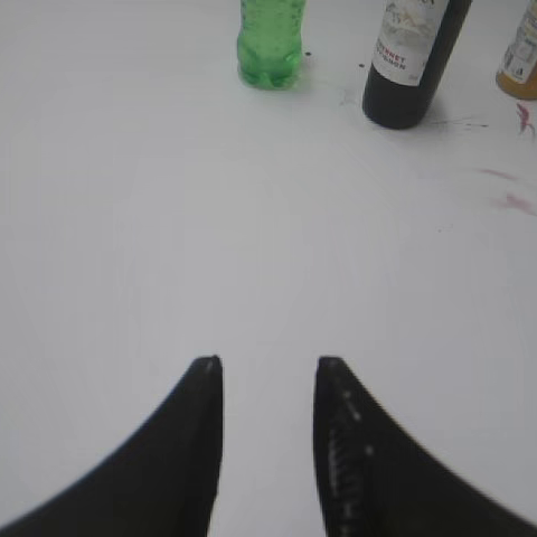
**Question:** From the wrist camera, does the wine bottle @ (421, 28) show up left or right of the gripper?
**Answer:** right

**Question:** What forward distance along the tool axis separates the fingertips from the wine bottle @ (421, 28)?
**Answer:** 336 mm

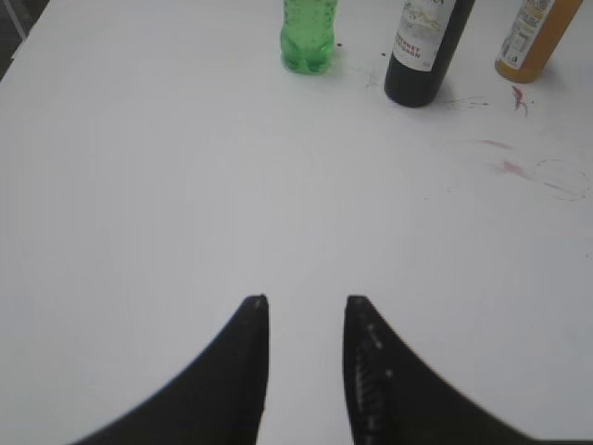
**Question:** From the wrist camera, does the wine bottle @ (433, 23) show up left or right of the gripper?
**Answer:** right

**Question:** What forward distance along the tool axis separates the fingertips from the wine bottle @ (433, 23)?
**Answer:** 336 mm

